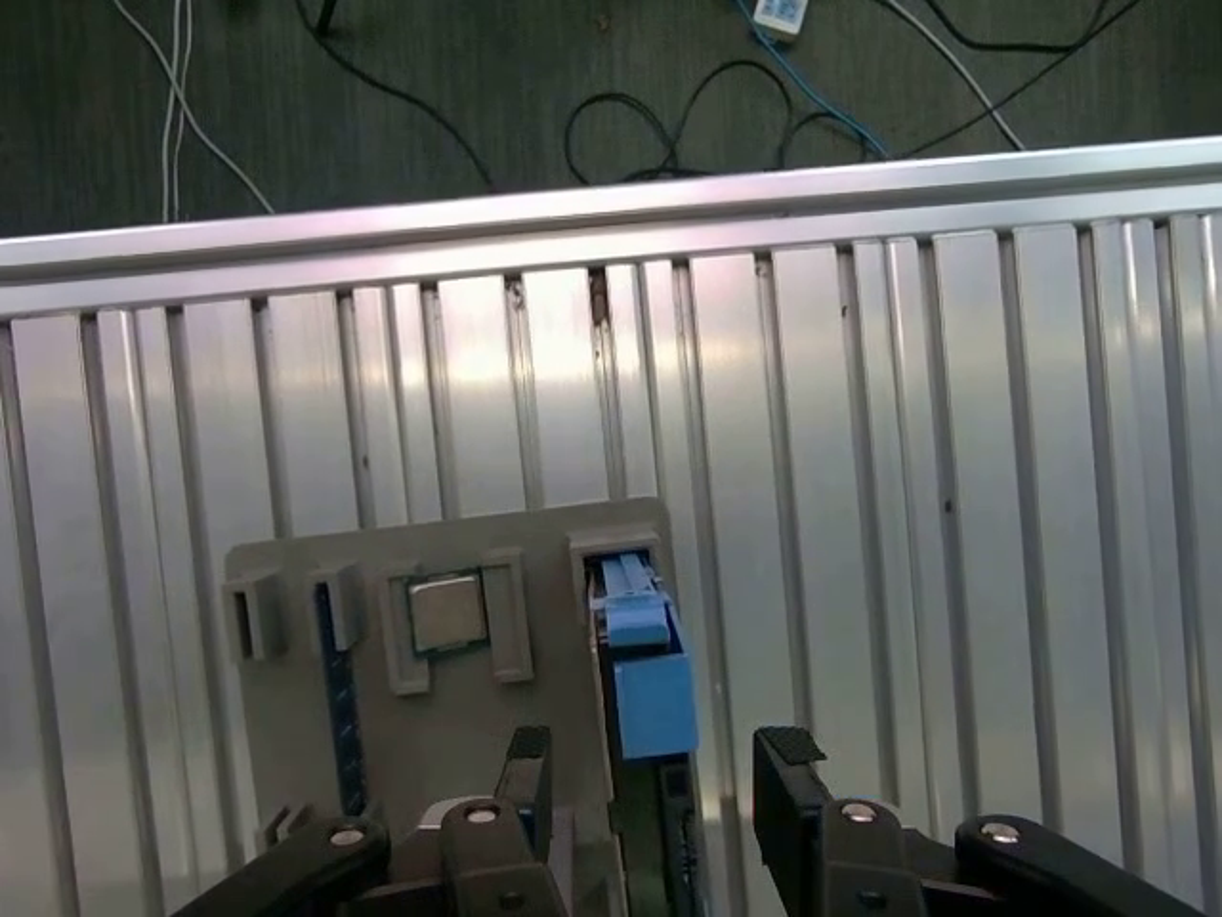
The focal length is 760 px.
Q: The small square chip width?
A: Around 33 mm
Q: Out of the disk and the slatted tabletop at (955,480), which is closer in?
A: The disk
Q: Depth reading at the small square chip?
A: Around 343 mm
Q: What depth does the camera see the grey holder at?
A: Around 352 mm
